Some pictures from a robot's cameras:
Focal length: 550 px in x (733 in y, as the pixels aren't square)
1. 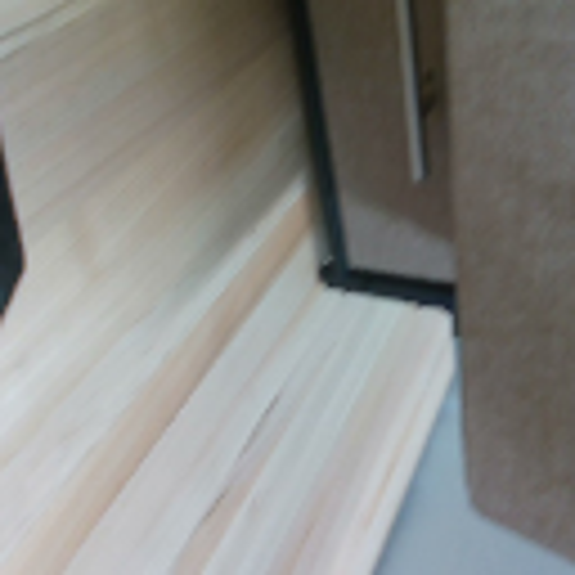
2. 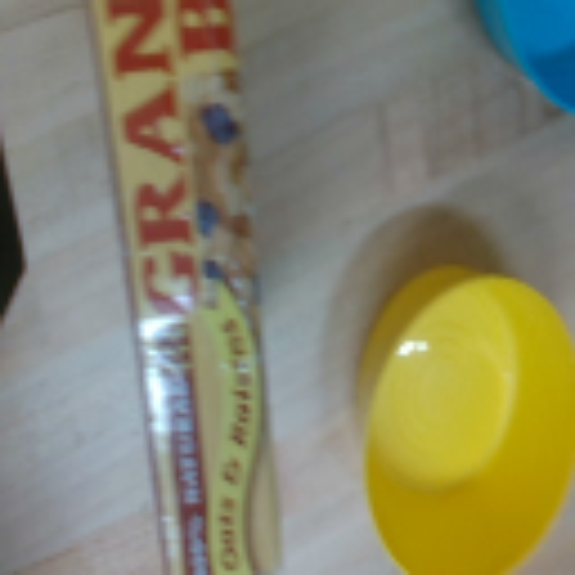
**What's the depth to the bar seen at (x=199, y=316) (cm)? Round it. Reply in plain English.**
Seen from the camera, the bar seen at (x=199, y=316) lies at a depth of 16 cm.

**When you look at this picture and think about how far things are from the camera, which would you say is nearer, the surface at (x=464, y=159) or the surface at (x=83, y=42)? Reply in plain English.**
Between the surface at (x=464, y=159) and the surface at (x=83, y=42), the one more in the foreground is the surface at (x=83, y=42).

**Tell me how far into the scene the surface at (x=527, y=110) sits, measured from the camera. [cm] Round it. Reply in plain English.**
The estimated depth of the surface at (x=527, y=110) from the camera is 30 cm.

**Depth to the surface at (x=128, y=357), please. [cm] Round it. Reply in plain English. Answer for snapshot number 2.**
In camera coordinates, the surface at (x=128, y=357) has a depth of 28 cm.

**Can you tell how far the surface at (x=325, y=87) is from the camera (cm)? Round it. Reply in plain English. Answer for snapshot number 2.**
The distance between the camera and the surface at (x=325, y=87) comes out to 28 cm.

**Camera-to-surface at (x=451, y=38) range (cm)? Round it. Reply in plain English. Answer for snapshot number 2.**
The camera is separated from the surface at (x=451, y=38) by 28 cm.

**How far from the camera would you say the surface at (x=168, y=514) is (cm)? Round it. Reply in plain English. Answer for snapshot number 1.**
The surface at (x=168, y=514) sits 43 cm from the camera.

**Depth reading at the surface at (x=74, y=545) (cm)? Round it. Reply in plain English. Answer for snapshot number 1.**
The depth of the surface at (x=74, y=545) is 36 cm.

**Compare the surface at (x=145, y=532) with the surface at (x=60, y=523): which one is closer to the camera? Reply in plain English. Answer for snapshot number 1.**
Of the surface at (x=145, y=532) and the surface at (x=60, y=523), nearest the camera position is the surface at (x=60, y=523).

